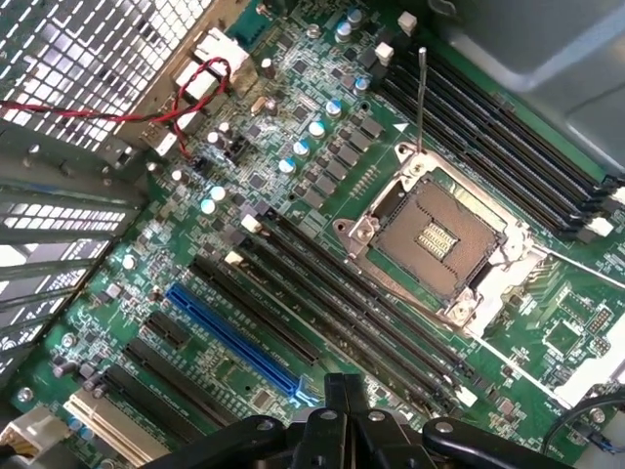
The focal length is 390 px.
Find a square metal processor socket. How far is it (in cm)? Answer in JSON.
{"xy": [441, 243], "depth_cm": 22.0}
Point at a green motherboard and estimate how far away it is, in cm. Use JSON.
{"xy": [557, 321], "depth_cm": 22.0}
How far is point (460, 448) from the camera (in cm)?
9.2
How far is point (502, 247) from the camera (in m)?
0.217
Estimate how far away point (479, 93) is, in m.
0.216
